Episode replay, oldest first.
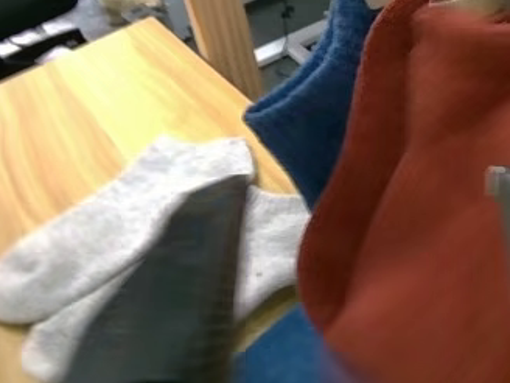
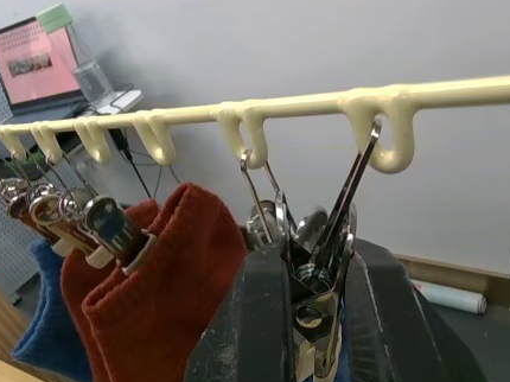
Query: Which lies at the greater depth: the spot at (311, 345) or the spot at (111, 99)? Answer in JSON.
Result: {"estimate": "spot at (111, 99)"}
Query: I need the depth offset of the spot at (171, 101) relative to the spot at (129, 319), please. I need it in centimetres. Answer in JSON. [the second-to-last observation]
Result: {"estimate_cm": 51.1}
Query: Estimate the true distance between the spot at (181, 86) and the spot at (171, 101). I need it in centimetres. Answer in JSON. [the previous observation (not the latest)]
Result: {"estimate_cm": 2.6}
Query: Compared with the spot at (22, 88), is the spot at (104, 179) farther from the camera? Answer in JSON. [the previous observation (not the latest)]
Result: {"estimate": false}
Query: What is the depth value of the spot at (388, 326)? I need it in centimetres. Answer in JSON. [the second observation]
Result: {"estimate_cm": 6.7}
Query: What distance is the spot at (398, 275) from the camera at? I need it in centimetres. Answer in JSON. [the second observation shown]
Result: {"estimate_cm": 7.9}
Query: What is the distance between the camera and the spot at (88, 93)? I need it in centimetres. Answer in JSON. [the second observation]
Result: {"estimate_cm": 131.7}
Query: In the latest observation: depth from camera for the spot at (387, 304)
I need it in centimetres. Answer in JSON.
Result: {"estimate_cm": 7.2}
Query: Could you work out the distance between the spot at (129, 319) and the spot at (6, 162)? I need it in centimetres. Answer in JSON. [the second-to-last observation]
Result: {"estimate_cm": 53.3}
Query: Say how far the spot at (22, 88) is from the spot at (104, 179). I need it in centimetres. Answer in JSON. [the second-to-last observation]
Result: {"estimate_cm": 20.2}
